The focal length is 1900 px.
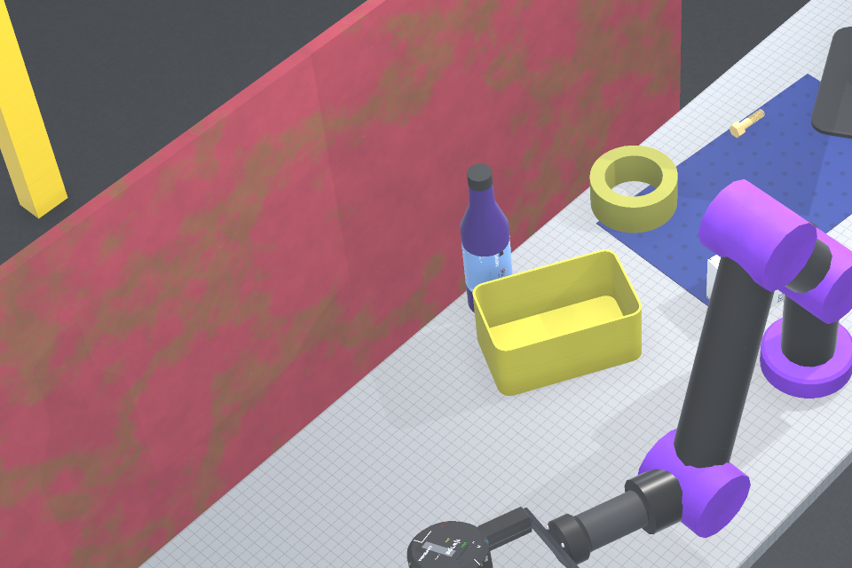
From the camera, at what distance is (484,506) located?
2223mm

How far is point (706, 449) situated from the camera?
6.830ft

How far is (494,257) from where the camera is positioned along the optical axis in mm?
2334

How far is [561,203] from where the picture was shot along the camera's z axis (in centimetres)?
323.3

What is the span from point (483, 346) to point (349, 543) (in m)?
0.32

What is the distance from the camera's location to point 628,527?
6.831 feet

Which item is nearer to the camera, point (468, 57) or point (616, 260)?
point (616, 260)

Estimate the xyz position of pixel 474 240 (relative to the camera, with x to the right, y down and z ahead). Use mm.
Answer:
(59, -54, 2314)

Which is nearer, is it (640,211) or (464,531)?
(464,531)

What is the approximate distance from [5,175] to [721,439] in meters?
2.05

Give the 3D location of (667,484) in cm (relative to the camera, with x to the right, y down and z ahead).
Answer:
(26.6, 22.0, 208.7)

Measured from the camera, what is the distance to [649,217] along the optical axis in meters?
2.47

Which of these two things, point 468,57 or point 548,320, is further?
point 468,57

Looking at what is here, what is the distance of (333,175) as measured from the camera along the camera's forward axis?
8.881 ft

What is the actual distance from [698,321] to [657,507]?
0.37 m

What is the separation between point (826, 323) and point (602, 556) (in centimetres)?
38.0

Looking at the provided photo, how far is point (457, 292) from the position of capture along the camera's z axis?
3123mm
